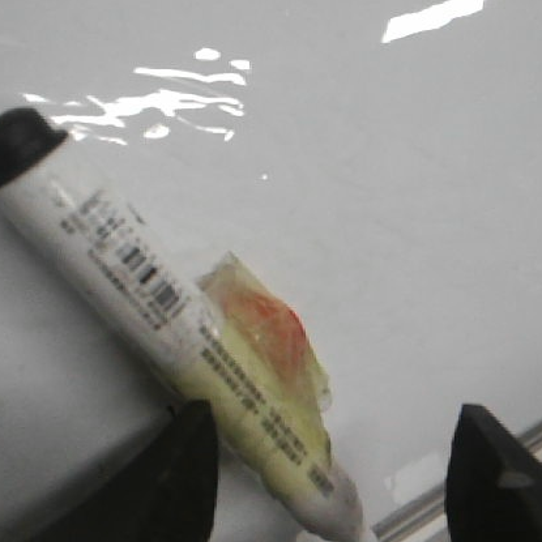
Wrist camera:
* **delta to the marker at pixel (x=169, y=310) (gripper frame):** Left by 29 millimetres, then up by 25 millimetres, then forward by 6 millimetres
